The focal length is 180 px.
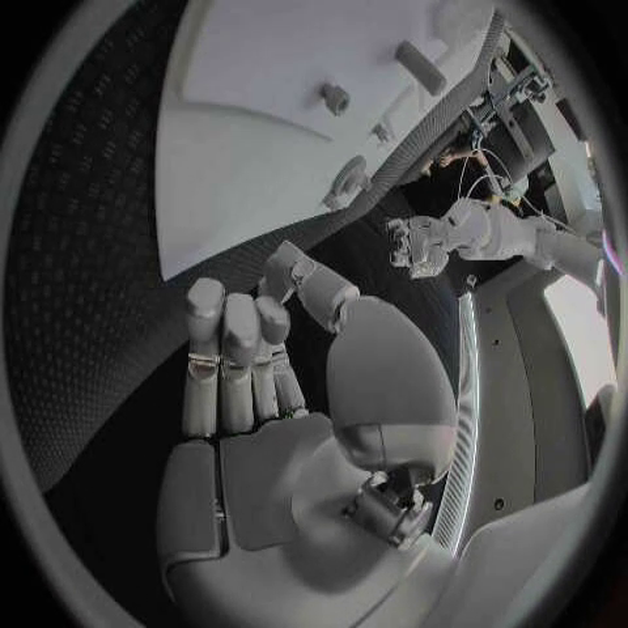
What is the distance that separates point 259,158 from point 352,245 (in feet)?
3.819

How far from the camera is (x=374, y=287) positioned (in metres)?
1.131

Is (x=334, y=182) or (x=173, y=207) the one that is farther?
(x=334, y=182)

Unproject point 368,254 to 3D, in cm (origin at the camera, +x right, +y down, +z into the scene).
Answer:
(43.5, -34.6, 122.0)

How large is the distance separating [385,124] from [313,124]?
12.2 cm

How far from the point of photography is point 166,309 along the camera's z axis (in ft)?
0.456

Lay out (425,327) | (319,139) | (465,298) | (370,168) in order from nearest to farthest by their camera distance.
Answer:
(319,139) < (370,168) < (425,327) < (465,298)

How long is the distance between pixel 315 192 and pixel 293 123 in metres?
0.115

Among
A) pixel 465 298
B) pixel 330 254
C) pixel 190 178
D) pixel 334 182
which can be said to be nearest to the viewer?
pixel 190 178

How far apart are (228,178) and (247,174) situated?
0.049ft

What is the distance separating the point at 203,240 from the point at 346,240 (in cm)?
114.7

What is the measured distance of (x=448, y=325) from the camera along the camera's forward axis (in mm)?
1567

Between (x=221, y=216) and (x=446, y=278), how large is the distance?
2761 millimetres

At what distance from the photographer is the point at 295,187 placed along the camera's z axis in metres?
0.155

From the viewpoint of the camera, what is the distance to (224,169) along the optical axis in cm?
8.3

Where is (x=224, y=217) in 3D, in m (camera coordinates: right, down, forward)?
(-0.063, -0.057, 0.115)

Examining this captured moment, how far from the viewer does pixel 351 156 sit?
176mm

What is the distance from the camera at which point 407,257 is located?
0.335 meters

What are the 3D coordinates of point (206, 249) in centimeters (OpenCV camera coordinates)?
(-8.3, -4.2, 12.5)

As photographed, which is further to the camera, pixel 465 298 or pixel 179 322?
pixel 465 298

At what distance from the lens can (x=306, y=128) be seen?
96 mm

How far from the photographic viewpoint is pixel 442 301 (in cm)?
167.0

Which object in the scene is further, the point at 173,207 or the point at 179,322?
the point at 179,322
